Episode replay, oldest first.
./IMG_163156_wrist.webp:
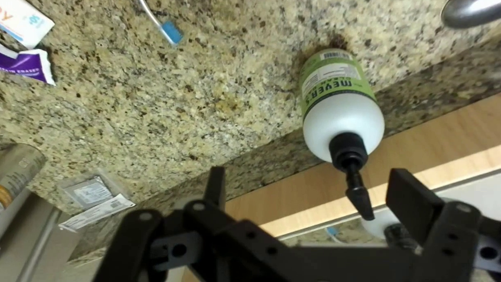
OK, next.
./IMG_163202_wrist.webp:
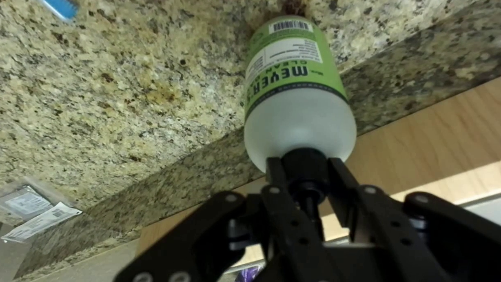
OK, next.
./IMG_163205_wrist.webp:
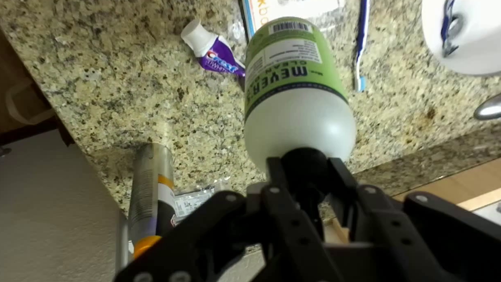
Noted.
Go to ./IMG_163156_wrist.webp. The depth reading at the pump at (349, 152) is 22.4 centimeters.
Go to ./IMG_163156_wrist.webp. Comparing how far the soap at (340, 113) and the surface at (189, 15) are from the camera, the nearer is the soap at (340, 113).
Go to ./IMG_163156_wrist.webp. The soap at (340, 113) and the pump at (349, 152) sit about 3.2 centimeters from each other.
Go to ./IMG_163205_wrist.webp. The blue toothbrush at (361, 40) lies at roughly 42.5 centimeters from the camera.
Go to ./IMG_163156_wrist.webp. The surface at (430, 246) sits 8.6 centimeters from the camera.
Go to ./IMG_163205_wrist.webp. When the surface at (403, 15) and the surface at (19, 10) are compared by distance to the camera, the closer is the surface at (19, 10).
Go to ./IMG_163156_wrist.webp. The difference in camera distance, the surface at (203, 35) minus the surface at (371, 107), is 9.2 centimeters.
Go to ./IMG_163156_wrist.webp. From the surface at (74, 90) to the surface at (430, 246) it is 42.1 centimeters.
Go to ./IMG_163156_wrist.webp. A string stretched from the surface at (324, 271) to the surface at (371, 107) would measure 18.8 centimeters.
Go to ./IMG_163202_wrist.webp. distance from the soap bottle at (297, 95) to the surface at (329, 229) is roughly 9.3 centimeters
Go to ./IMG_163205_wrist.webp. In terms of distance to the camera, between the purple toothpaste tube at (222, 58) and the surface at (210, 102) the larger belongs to the surface at (210, 102).
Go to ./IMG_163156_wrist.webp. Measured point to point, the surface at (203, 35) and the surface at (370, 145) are 20.9 centimeters apart.
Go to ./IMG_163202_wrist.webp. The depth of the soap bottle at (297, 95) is 16.3 centimeters.
